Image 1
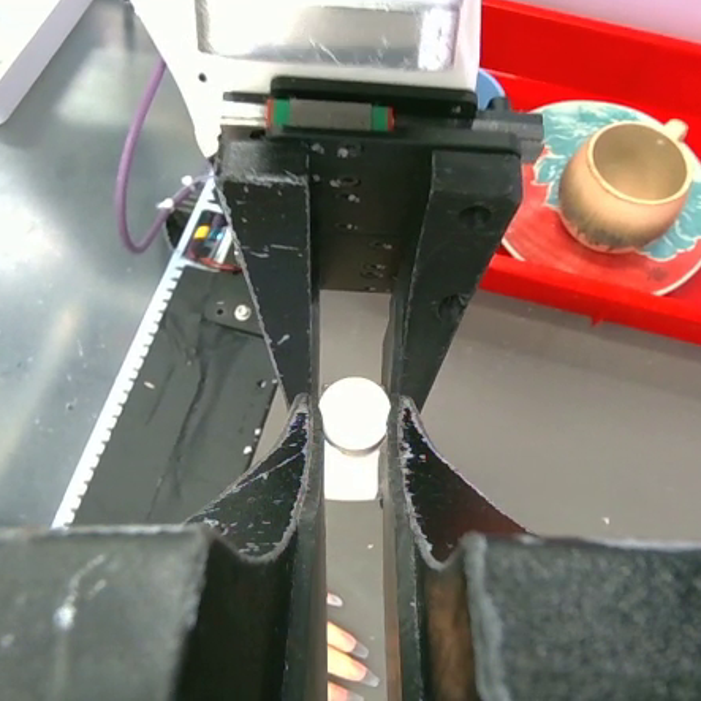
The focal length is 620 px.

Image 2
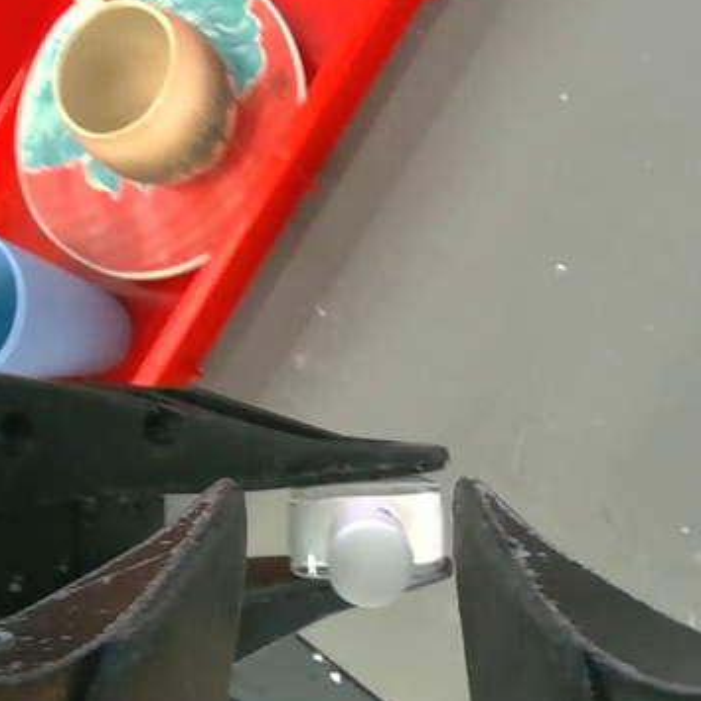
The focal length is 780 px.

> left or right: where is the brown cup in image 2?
Left
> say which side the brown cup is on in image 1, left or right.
Right
